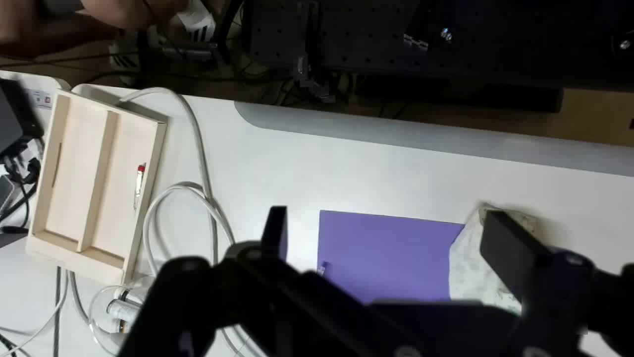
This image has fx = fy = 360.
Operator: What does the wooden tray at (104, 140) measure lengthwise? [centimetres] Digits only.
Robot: 28.9
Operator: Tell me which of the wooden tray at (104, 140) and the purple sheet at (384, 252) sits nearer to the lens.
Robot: purple sheet
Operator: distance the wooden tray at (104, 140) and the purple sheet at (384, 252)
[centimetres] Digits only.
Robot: 47.7
